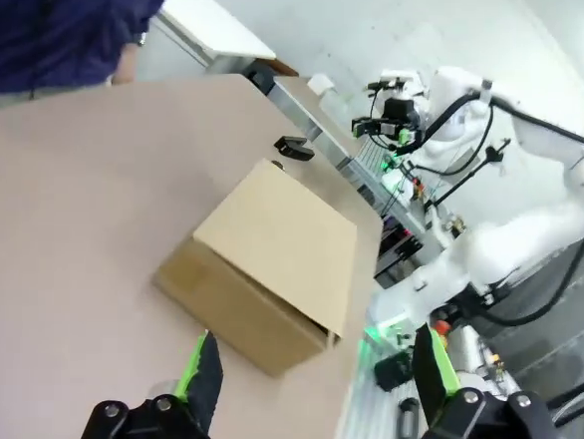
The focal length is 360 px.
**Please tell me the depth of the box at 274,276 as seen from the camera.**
Estimated at 0.358 m.

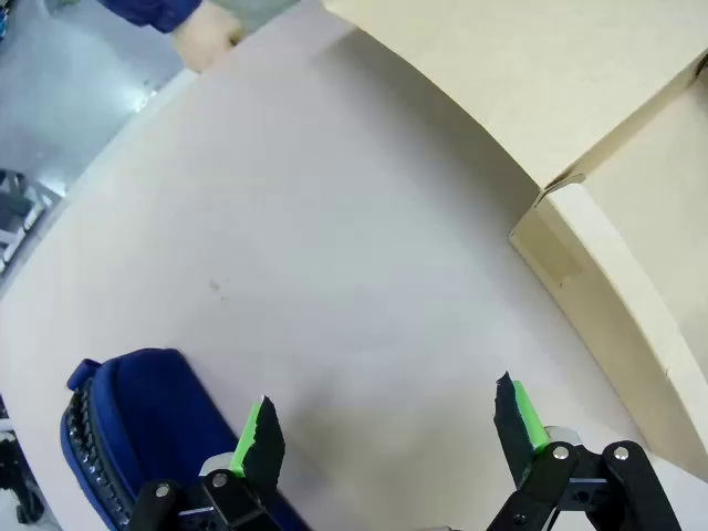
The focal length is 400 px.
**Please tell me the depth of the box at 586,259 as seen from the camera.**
Estimated at 0.152 m.

